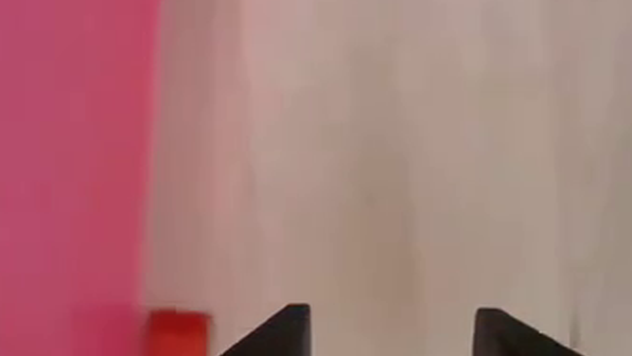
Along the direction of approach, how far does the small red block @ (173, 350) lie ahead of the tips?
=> Approximately 3.2 inches
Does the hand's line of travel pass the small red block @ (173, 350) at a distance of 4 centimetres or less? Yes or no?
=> No
